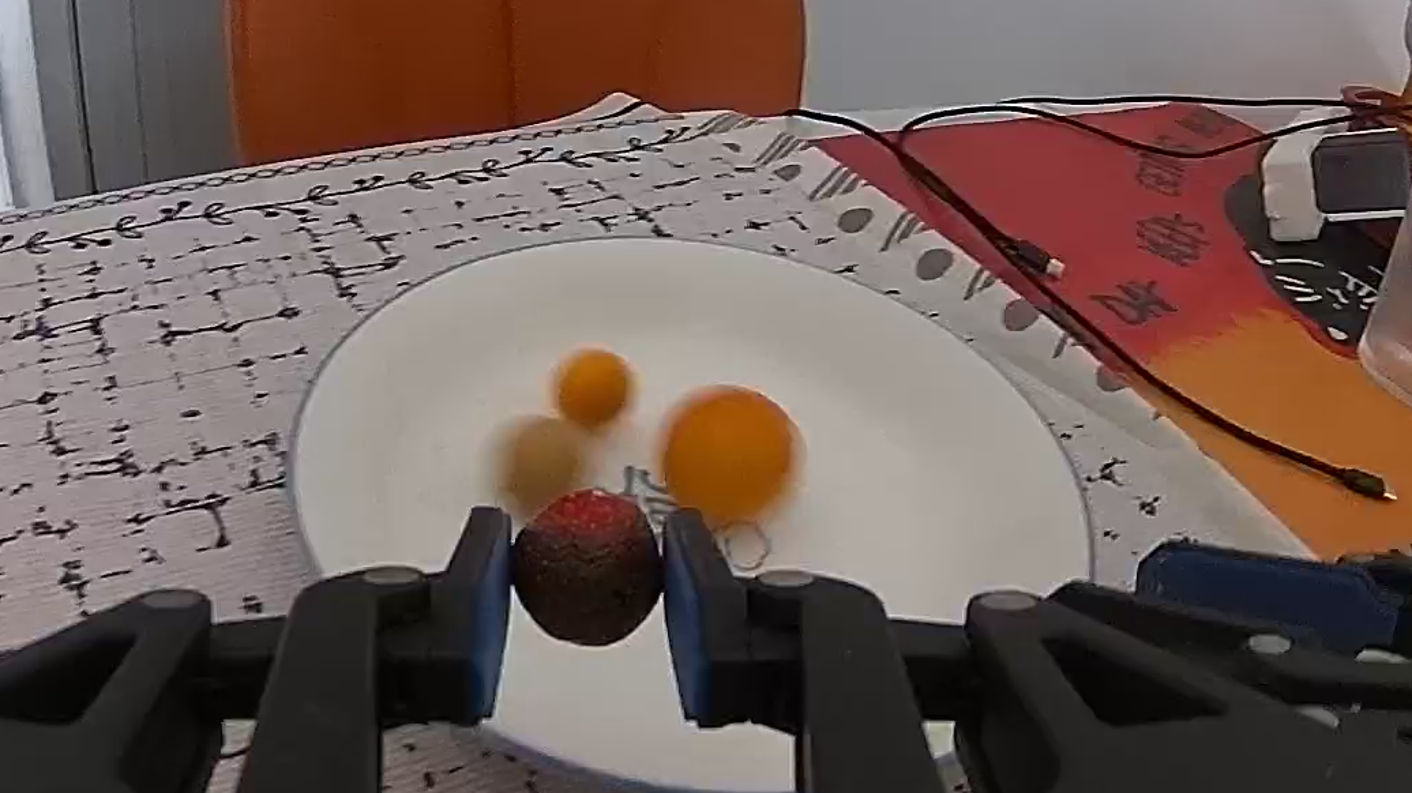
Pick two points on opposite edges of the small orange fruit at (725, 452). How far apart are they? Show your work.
True size: about 3.6 cm
Edge pixels: (671, 418), (783, 489)
Apparent size = sqrt((783 - 671)^2 + (489 - 418)^2) = 133 px
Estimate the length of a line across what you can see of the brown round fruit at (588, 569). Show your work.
True size: about 2.1 cm
Edge pixels: (554, 501), (622, 637)
Apparent size = sqrt((622 - 554)^2 + (637 - 501)^2) = 152 px
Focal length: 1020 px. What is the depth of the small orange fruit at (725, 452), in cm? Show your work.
Depth = focal length * true size / apparent size = 1020 * 3.6 / 133 = 27.6 cm
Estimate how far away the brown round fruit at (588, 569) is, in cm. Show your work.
Depth = focal length * true size / apparent size = 1020 * 2.1 / 152 = 14.1 cm
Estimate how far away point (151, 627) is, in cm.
8.7
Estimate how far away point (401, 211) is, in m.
0.413
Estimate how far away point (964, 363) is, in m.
0.296
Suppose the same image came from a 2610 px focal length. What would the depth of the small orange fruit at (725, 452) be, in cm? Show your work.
Depth = focal length * true size / apparent size = 2610 * 3.6 / 133 = 70.6 cm
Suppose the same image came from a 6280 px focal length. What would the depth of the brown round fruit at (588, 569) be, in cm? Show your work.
Depth = focal length * true size / apparent size = 6280 * 2.1 / 152 = 86.8 cm
